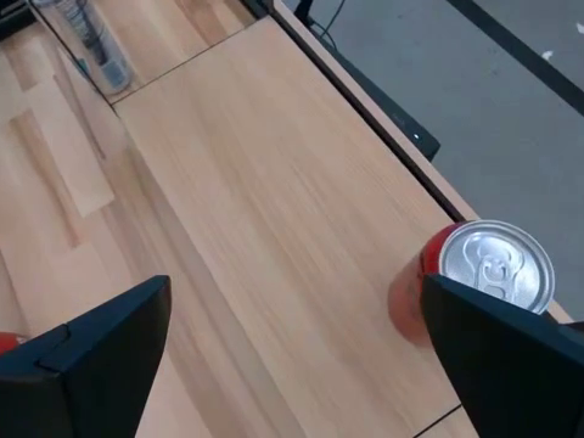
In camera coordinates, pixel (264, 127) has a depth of 0.383 m.
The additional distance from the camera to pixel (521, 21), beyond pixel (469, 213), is 1.136 m.
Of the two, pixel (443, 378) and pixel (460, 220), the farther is pixel (460, 220).
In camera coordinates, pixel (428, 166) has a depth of 0.405 m.
